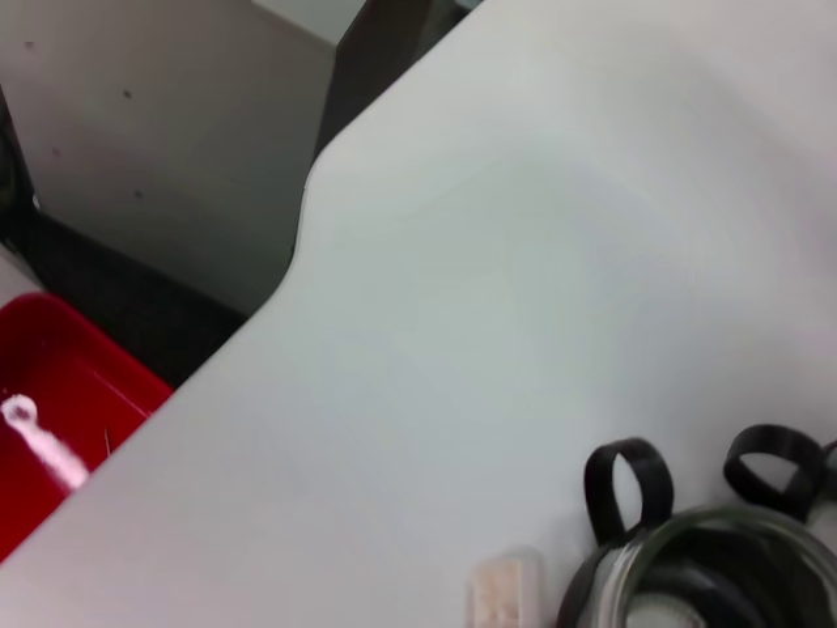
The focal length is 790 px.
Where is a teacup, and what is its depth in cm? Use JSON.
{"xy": [713, 569], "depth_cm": 21.8}
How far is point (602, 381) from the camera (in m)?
0.255
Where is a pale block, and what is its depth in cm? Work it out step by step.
Position in the image: (504, 595)
Edge pixels: (471, 593), (538, 593)
Span in the image = 538 - 471 = 67 px
True span ≈ 1.8 cm
Depth = focal length × true span / span in the image = 790 × 1.8 / 67 = 21.2 cm
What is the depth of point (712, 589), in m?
0.221
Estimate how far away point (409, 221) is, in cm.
26.4
